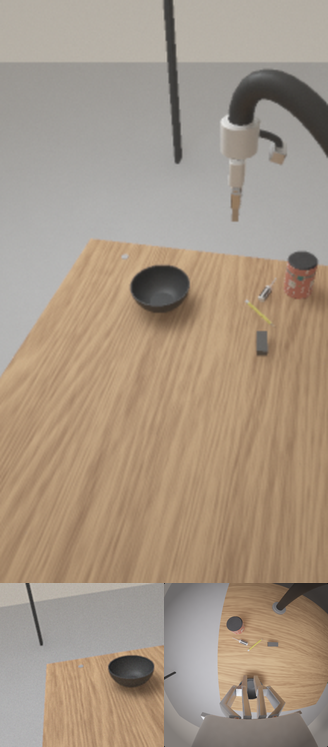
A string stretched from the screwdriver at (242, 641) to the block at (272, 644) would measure 17.1 centimeters.
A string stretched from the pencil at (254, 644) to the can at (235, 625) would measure 16.3 centimeters.
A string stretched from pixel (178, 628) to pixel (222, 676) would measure 191.9 centimeters.
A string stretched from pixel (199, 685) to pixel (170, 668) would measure 135.3 centimeters.
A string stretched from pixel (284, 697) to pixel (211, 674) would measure 132.3 centimeters.
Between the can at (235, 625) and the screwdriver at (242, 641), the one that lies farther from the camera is the screwdriver.
